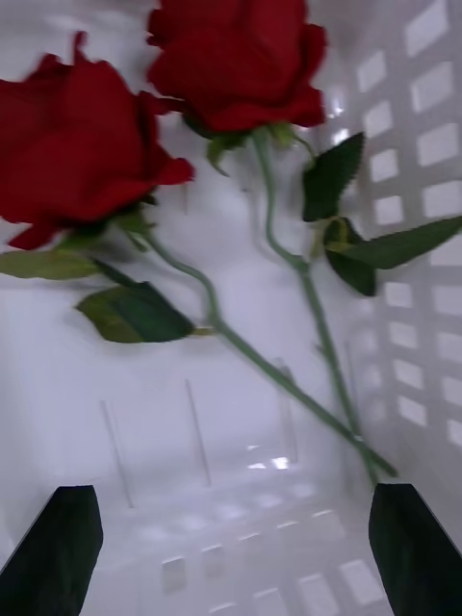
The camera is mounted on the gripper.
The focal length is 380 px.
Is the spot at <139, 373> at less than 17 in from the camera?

yep

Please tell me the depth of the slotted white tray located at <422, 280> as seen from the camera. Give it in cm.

20.9 cm

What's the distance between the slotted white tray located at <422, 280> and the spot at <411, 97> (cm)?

9.4 cm

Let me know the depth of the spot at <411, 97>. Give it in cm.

18.8 cm

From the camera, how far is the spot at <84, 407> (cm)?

22.2 cm

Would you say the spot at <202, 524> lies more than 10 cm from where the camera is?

yep

